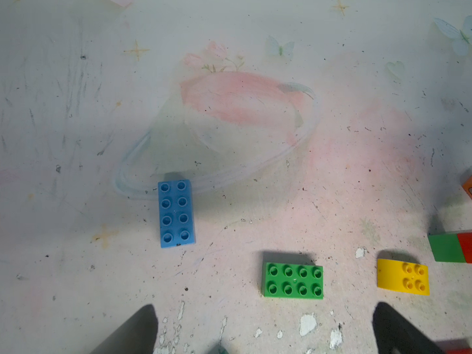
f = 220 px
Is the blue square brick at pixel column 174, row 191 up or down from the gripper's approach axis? Down.
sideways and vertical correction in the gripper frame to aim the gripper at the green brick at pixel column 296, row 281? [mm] Right 33 millimetres, then down 103 millimetres.
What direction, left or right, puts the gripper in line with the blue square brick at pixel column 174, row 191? Left.
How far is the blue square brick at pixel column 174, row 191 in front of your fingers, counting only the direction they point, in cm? 13.8 centimetres.
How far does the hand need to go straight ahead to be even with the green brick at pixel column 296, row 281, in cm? 9.9 centimetres.
